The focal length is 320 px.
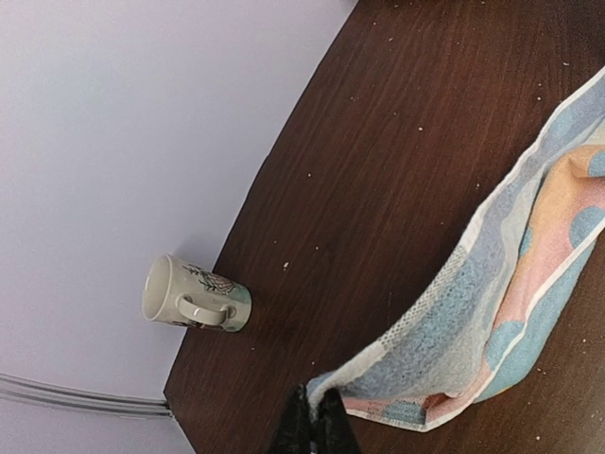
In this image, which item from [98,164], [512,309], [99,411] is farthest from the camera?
[99,411]

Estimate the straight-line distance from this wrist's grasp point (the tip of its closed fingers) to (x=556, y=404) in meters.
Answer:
0.227

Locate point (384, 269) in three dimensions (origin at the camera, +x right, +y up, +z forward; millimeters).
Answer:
(78, -35, 333)

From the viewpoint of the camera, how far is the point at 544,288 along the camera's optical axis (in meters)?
0.206

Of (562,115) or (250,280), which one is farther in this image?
(250,280)

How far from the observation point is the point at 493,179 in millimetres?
281

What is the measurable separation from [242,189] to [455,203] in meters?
0.374

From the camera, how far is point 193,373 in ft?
1.628

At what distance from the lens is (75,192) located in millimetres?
375

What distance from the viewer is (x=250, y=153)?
0.544 m

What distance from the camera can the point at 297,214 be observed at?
0.456m

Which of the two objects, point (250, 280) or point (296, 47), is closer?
point (250, 280)

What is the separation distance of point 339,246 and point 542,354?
25.4 cm

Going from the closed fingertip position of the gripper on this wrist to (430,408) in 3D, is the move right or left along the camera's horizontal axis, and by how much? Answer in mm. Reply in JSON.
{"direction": "right", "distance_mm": 100}

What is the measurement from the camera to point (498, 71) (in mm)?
308

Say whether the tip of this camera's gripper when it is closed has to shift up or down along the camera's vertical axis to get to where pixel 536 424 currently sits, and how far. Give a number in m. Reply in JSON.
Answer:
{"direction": "down", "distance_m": 0.098}

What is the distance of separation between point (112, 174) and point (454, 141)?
0.465 metres

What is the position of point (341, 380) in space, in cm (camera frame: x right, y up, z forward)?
(0.9, -4.2, 8.7)

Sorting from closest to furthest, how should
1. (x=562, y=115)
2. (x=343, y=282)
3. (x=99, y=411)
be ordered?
(x=562, y=115) → (x=343, y=282) → (x=99, y=411)

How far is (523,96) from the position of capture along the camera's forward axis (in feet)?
0.914

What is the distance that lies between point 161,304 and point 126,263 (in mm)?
124

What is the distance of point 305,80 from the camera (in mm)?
568

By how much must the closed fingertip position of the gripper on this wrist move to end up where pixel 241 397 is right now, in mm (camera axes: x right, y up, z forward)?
(-99, -174, 310)

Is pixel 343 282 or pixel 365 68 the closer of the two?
pixel 343 282

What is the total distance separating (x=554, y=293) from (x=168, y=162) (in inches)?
20.37

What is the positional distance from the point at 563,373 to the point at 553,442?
5.8cm

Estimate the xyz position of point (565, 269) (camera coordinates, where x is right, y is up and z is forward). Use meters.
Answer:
(0.206, -0.026, 0.200)
